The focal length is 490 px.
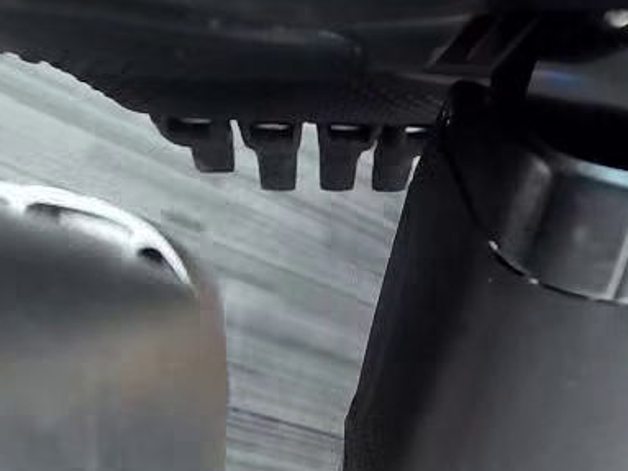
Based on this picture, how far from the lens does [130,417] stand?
12.9 cm

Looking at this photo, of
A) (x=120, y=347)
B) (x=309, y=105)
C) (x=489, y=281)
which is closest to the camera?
(x=489, y=281)

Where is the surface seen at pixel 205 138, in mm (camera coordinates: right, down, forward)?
(-23, -21, 109)

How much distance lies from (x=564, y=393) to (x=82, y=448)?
0.357 feet

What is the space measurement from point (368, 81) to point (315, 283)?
60.7cm

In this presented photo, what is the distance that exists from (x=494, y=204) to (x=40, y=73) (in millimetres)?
649

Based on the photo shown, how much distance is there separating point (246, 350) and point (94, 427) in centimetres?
51.2

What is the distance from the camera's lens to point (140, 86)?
0.248 feet

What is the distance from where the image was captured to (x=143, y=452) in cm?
12.5

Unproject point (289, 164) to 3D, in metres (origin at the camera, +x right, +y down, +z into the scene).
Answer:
(-0.006, -0.018, 0.131)

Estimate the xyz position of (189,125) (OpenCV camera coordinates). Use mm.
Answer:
(-25, -22, 102)

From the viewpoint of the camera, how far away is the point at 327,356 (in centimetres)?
65.9

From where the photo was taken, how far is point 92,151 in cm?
59.0

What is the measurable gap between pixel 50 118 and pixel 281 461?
1.597 feet

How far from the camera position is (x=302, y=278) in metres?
0.661

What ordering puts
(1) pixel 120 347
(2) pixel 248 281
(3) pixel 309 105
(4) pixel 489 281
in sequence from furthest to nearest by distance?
(2) pixel 248 281, (1) pixel 120 347, (3) pixel 309 105, (4) pixel 489 281

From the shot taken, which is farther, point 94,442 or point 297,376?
point 297,376

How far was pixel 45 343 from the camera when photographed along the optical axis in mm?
94

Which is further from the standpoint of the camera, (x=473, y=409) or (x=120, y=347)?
(x=120, y=347)

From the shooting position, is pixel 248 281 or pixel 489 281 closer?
pixel 489 281

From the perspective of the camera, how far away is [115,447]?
0.120 m

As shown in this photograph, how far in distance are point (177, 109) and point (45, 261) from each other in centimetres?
4.8

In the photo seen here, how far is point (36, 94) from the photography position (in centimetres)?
57.7
